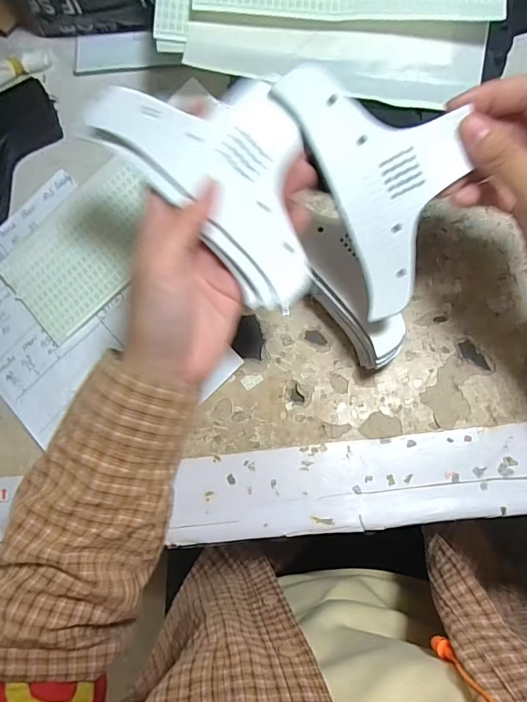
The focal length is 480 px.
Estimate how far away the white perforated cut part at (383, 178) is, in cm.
25.6
